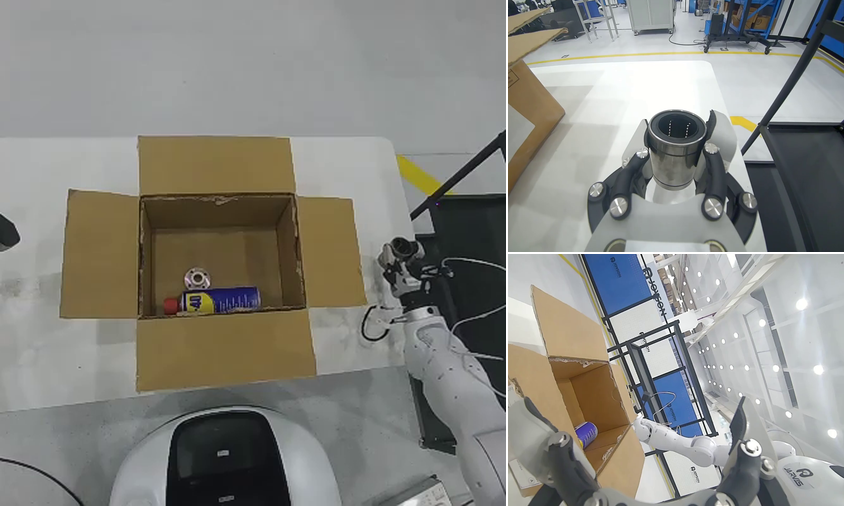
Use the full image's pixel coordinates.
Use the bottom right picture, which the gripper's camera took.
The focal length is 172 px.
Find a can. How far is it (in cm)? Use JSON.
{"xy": [587, 433], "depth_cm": 48.4}
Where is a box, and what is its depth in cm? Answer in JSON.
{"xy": [588, 400], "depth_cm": 59.1}
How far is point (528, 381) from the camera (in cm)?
19.8
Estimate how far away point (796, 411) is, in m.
4.670
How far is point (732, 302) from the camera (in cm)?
483.3
